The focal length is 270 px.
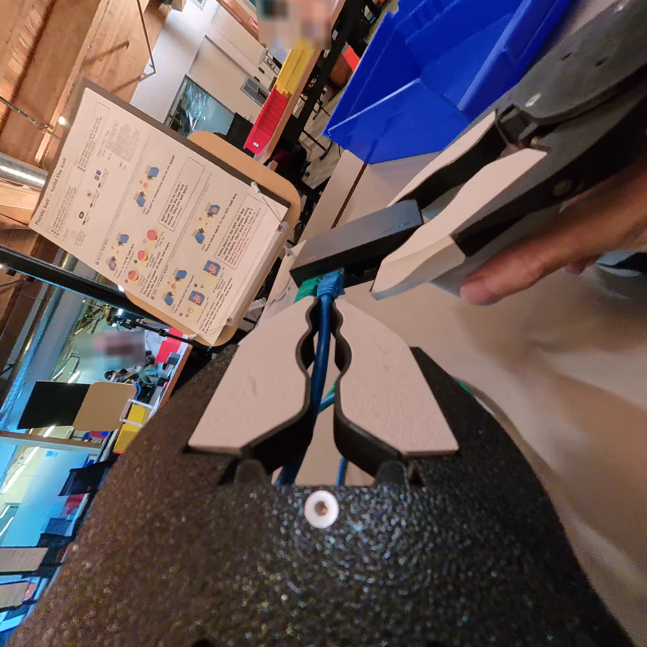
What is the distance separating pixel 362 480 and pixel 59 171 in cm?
73.9

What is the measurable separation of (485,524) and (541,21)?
43.3 centimetres

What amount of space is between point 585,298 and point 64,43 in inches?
244.38

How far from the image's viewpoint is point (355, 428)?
0.068m

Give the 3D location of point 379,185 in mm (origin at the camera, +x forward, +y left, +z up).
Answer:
(462, -96, 234)

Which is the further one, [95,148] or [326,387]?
[95,148]

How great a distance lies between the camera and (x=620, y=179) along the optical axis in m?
0.106

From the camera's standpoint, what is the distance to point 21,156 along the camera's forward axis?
3786mm

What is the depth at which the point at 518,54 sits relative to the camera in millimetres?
268

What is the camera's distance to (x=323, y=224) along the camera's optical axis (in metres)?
0.599

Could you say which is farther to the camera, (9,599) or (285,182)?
(9,599)

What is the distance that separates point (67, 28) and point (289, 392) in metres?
6.243

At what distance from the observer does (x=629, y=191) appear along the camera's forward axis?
10.4 cm

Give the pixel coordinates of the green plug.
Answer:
[306, 288]

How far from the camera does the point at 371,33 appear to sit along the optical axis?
151.44 inches

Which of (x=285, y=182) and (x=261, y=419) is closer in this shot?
(x=261, y=419)

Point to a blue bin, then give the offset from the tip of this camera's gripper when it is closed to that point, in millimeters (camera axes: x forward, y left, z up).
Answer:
(437, 77), offset (295, -185, 387)

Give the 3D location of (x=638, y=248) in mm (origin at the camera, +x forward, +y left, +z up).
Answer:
(114, -132, 32)

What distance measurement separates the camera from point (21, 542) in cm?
419.7

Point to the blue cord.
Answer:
(324, 336)
